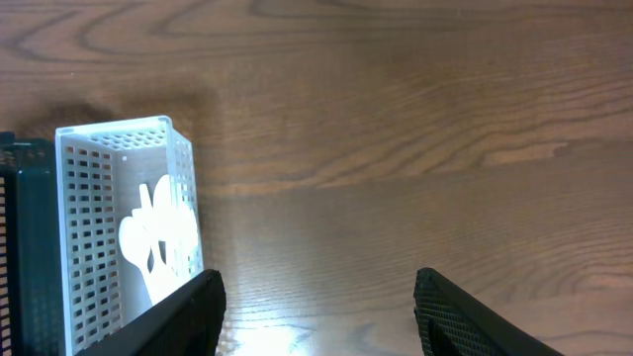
<question>how much further forward from fingertips to the white container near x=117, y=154
No need to be exact.</question>
<answer>Around 13 in to go.</answer>
<question>Does the white container appear on the right-hand side relative to the gripper? True or false?</question>
<answer>False.</answer>
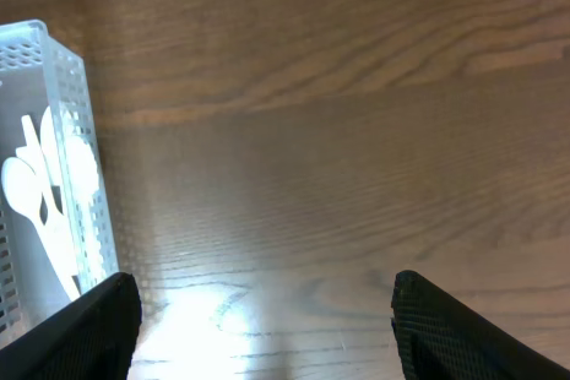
<question>how much further forward from fingertips to the spoon near x=23, y=196
No need to be exact.</question>
<answer>Around 11 in to go.</answer>
<question>Does the spoon near x=23, y=196 appear on the right-hand side relative to the gripper? True or false?</question>
<answer>False.</answer>
